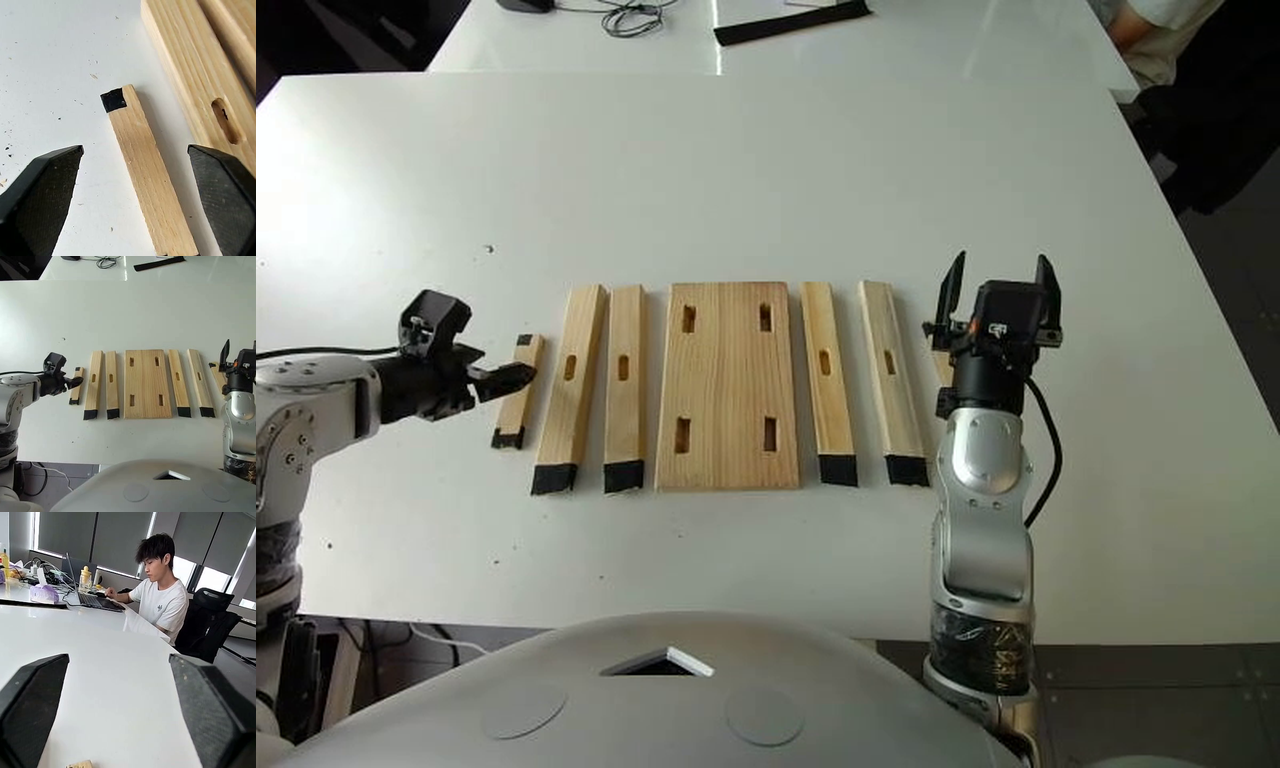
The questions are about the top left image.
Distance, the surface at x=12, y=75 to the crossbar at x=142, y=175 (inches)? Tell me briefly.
Between the surface at x=12, y=75 and the crossbar at x=142, y=175, the distance is 6.0in.
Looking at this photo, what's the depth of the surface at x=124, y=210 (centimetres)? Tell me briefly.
Relative to the camera, the surface at x=124, y=210 sits at a depth of 12.3cm.
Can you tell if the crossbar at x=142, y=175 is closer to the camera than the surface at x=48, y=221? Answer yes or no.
No.
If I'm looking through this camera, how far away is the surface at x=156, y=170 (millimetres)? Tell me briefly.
The range from the camera to the surface at x=156, y=170 is 122mm.
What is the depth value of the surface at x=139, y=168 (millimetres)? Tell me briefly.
The camera is separated from the surface at x=139, y=168 by 123mm.
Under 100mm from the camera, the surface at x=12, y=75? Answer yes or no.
No.
